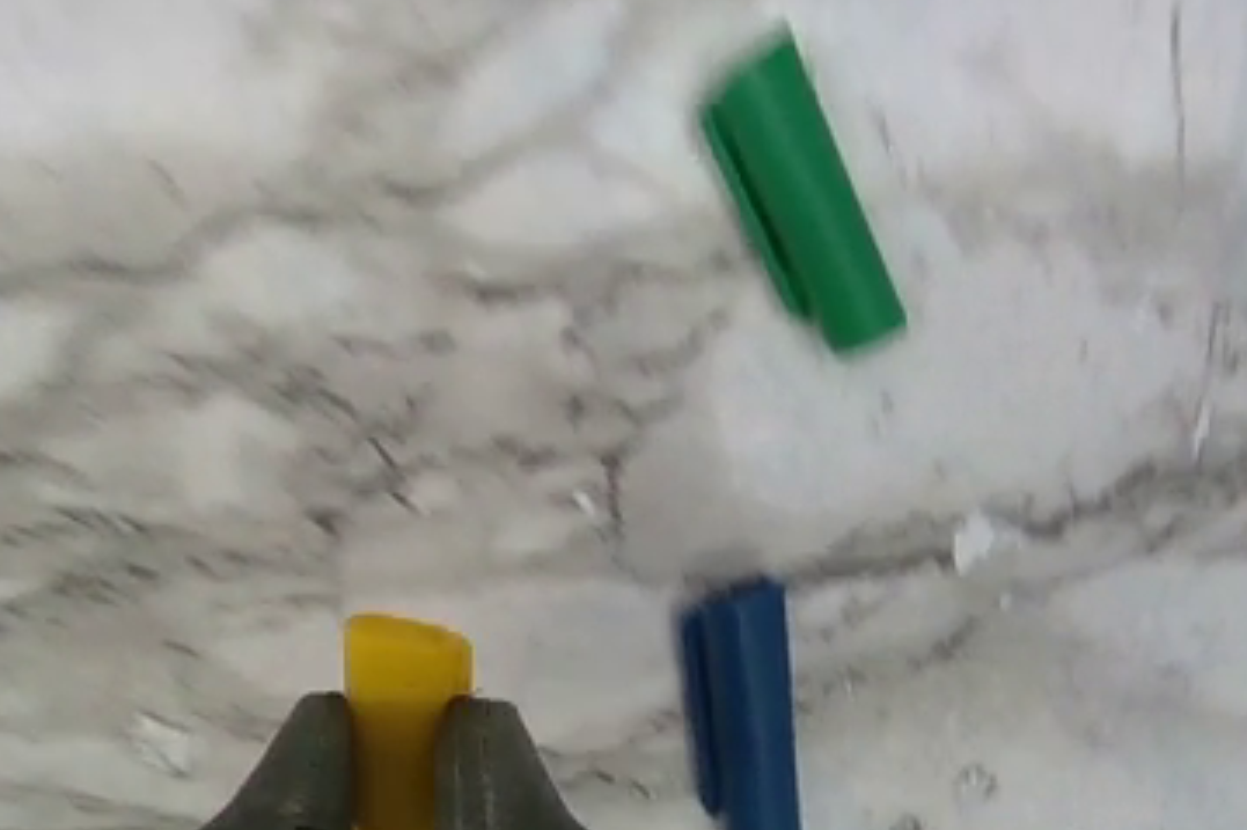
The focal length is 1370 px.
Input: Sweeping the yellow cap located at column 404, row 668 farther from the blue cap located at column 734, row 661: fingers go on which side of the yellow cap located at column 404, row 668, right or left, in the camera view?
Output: right
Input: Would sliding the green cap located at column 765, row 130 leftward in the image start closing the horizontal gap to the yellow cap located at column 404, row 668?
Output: yes
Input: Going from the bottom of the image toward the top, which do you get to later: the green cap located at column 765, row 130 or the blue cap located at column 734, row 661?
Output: the green cap
